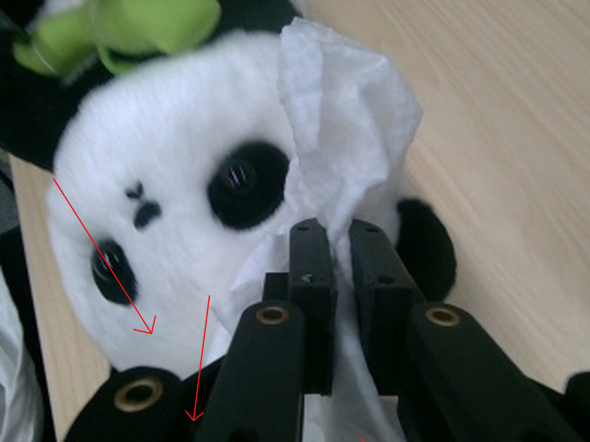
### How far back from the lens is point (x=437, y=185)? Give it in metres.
0.209 m.

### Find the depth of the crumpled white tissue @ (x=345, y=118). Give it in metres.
0.101 m.

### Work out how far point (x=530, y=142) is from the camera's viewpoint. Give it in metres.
0.211 m.

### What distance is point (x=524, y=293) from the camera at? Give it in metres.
0.181 m.

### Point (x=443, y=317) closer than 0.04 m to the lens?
No.

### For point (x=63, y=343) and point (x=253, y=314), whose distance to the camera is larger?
Point (x=63, y=343).

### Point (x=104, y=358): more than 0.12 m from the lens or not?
Yes.

